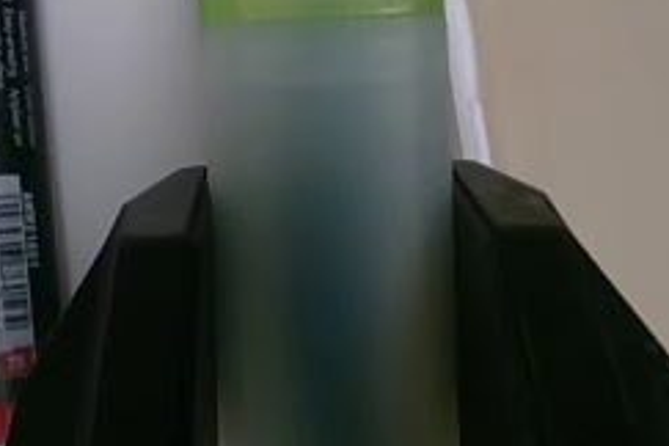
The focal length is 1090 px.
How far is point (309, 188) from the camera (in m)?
0.106
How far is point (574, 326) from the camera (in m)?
0.090
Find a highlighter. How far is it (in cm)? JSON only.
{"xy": [317, 78], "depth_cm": 10.5}
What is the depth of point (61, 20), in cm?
17.5
